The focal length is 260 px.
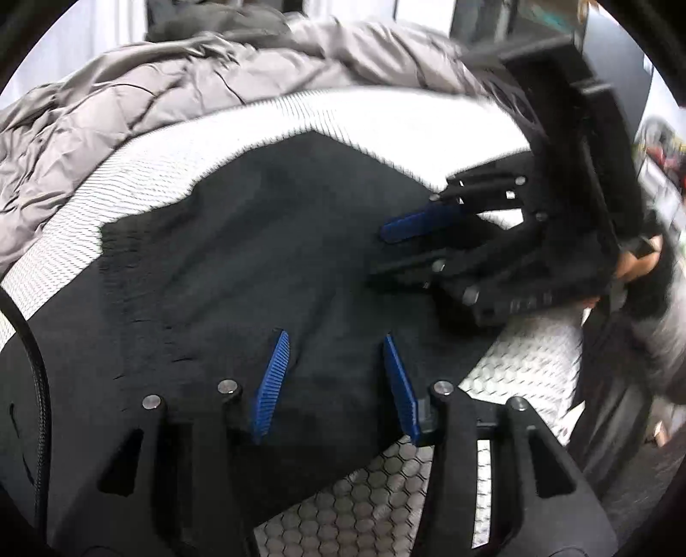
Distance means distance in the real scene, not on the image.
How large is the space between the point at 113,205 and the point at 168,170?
3.49 inches

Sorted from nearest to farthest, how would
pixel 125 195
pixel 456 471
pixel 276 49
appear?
pixel 456 471 < pixel 125 195 < pixel 276 49

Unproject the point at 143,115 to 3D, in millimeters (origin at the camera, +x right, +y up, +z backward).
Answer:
(-374, 306, -342)

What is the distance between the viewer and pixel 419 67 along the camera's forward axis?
0.474m

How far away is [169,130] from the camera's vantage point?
14.59 inches

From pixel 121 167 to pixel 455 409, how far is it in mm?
507

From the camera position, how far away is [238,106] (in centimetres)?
41.4

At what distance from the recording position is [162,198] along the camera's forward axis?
237mm

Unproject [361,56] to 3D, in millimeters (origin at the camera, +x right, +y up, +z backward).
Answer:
(59, 499, -453)

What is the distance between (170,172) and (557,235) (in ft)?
1.281

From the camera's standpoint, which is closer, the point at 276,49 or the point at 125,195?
the point at 125,195

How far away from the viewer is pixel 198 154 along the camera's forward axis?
294 millimetres

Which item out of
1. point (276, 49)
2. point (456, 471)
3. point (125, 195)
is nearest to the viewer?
point (456, 471)

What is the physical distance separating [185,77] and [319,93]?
0.967ft

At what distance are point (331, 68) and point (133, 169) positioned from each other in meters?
0.438

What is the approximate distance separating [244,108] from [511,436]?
0.561 metres

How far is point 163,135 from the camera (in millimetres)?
362

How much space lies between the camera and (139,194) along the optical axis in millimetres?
246

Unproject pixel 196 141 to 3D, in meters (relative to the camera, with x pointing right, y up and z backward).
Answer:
(-0.213, 0.201, -0.326)

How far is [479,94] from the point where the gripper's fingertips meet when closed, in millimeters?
778

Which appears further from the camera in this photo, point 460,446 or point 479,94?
point 479,94

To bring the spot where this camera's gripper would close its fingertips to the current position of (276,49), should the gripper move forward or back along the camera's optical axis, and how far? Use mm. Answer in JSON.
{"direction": "forward", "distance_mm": 282}

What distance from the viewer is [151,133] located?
1.212 ft

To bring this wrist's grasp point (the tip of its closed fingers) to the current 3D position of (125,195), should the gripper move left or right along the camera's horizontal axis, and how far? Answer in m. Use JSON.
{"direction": "left", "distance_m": 0.270}

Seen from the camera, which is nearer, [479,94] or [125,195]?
[125,195]

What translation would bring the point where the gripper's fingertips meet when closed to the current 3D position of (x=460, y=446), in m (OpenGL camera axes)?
(0.033, -0.011, 0.078)

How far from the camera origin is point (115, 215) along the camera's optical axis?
22.5 centimetres
